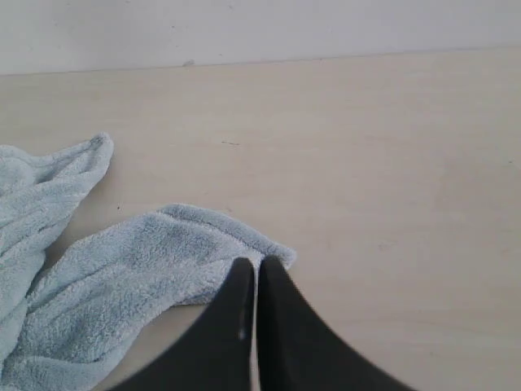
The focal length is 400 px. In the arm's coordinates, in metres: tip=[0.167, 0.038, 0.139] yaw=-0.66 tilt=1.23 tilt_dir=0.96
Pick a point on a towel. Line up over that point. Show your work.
Towel: pixel (184, 257)
Where the gripper would land: below the image
Gap right in the image ≈ -0.076 m
Gap up in the image ≈ 0.132 m
Image right, in the arm's axes = (cos(yaw), sin(yaw)) = (cos(-0.66), sin(-0.66)) = (0.790, -0.613)
Image up, in the arm's axes = (-sin(yaw), cos(yaw)) = (0.613, 0.790)
Move = gap right × image right + gap up × image up = -0.076 × (0.790, -0.613) + 0.132 × (0.613, 0.790) = (0.021, 0.151) m
Target = tip + move = (0.167, 0.038) + (0.021, 0.151) = (0.188, 0.189) m
Distance to move = √(0.021² + 0.151²) = 0.152 m
Already lined up (within 0.02 m)? 0.152 ≥ 0.02, so no
